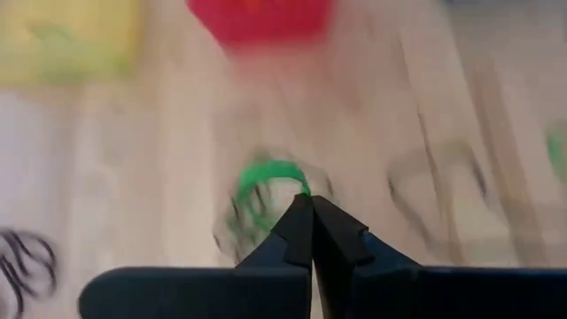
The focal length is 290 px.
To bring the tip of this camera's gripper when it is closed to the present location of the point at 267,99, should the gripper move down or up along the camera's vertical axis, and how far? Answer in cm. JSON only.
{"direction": "up", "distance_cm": 7.8}

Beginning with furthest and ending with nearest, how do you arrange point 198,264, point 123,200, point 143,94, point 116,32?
point 116,32 > point 143,94 > point 123,200 > point 198,264

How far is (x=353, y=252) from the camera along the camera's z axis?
0.211 ft

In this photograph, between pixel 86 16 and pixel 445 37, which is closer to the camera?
pixel 445 37

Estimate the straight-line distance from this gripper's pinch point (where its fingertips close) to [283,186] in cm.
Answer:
14.0

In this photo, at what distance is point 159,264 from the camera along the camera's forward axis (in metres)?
0.246

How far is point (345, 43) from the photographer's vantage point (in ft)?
0.907

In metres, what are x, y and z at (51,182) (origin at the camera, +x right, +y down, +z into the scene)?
(-0.230, 0.019, 0.278)

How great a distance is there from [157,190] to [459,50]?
1.001ft

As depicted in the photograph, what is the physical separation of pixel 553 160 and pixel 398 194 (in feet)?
0.409

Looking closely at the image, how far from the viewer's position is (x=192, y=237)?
0.814 feet

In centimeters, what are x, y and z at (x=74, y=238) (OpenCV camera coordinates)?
(-19.4, 7.0, 26.1)

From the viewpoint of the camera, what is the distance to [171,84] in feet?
0.949

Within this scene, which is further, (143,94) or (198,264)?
(143,94)

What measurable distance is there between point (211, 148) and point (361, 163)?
0.446 feet

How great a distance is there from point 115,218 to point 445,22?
35.8cm

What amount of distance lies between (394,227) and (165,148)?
0.711 feet

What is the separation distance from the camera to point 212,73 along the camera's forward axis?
287 mm

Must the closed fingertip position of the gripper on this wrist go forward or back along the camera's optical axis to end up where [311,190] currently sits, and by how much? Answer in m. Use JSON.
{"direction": "forward", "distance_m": 0.136}

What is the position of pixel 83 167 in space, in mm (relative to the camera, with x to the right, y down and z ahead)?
(-198, 6, 278)

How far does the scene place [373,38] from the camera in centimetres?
27.4

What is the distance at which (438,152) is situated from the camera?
0.787 feet

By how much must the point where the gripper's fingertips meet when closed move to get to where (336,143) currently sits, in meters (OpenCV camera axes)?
(0.034, -0.036, 0.144)

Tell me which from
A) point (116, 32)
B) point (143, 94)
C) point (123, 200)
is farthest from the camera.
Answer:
point (116, 32)

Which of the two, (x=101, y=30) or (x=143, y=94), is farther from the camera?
(x=101, y=30)

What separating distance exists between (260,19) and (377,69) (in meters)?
0.115

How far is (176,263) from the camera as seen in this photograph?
0.802ft
